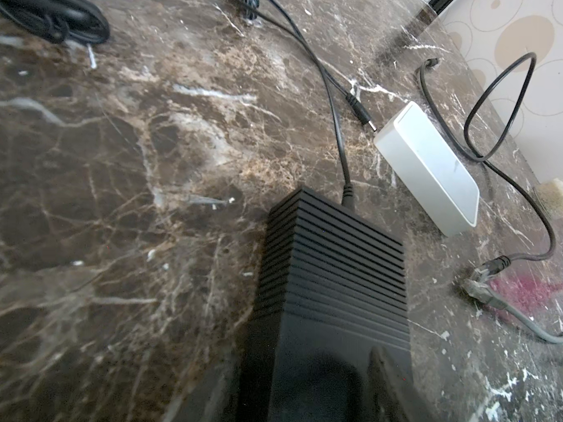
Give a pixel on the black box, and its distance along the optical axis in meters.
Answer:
(333, 265), 0.109 meters

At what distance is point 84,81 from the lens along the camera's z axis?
0.381 feet

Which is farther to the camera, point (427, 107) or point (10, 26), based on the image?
point (427, 107)

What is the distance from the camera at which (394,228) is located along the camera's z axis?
0.623ft

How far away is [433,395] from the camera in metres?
0.149

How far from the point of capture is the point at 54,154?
101 mm

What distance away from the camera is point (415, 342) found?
158 millimetres

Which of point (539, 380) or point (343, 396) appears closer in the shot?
point (343, 396)

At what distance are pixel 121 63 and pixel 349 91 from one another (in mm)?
170

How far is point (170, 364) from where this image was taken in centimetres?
9.4

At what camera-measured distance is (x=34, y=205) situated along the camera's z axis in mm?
92

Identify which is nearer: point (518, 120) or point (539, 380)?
point (539, 380)

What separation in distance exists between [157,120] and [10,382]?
0.093 metres

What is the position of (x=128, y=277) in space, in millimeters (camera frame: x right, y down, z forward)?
(-50, 21, 97)

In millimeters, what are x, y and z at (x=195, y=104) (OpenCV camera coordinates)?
(-42, -49, 140)

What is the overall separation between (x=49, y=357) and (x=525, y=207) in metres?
0.541

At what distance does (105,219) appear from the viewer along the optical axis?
0.330 ft

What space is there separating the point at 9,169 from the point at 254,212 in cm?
8.3
